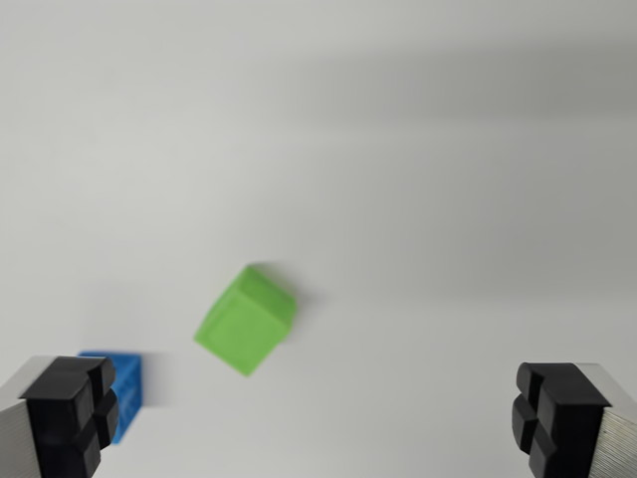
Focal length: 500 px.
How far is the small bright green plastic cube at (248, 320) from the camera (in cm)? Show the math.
Physical size ≈ 7.4 cm
Opposite edges: (221, 359), (275, 285)
Size in the image = √((275 - 221)² + (359 - 285)²) = 92 px
Depth = focal length · physical size / size in the image = 500 · 7.4 / 92 = 40.2 cm
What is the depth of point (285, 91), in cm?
39.0
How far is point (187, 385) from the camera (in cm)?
45.9
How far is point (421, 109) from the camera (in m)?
0.392
